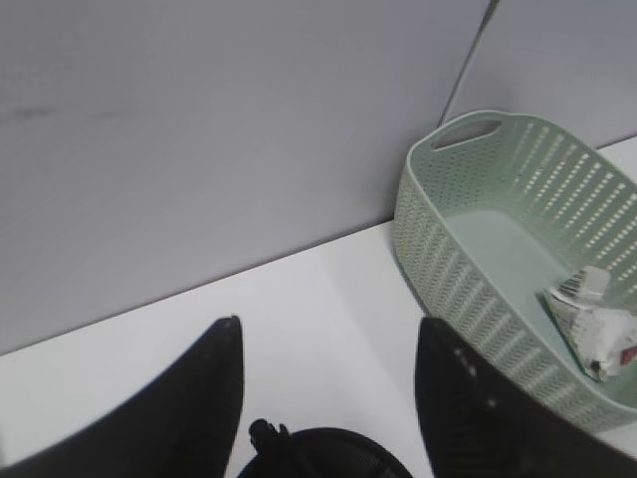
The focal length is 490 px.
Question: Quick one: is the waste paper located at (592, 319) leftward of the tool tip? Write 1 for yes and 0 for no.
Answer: 0

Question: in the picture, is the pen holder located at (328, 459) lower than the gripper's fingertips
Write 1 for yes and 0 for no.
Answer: 1.

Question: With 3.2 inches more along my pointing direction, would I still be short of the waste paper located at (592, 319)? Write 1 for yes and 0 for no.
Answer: 1

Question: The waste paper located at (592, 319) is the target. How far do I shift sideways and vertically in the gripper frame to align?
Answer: The gripper should go 7.1 inches to the right and 4.3 inches down.

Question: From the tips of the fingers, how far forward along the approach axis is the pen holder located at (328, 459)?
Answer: Close to 2.2 inches.

